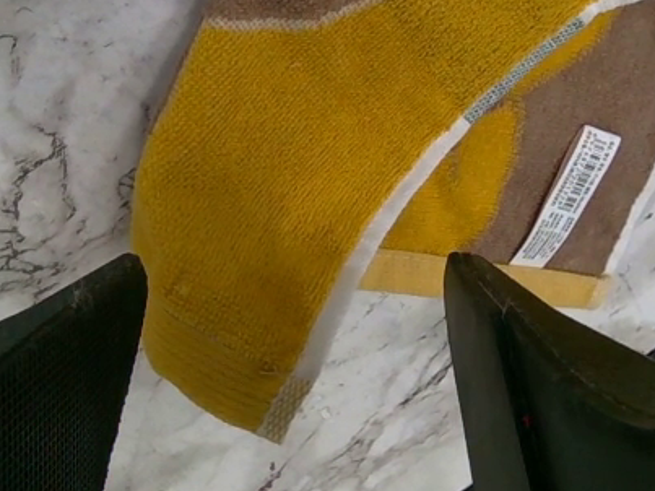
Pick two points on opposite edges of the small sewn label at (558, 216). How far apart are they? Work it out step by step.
Actual size ≈ 5.2 cm
Endpoints: (532, 266), (603, 133)
Size in pixels = sqrt((603 - 532)^2 + (266 - 133)^2) = 151 px
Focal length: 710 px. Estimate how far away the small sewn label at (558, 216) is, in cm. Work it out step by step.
Distance from the camera = focal length * actual size / size in pixels = 710 * 5.2 / 151 = 24.5 cm
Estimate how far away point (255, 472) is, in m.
0.255
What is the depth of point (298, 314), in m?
0.178
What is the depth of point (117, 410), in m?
0.125
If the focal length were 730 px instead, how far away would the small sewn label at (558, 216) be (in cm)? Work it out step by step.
Distance from the camera = focal length * actual size / size in pixels = 730 * 5.2 / 151 = 25.1 cm
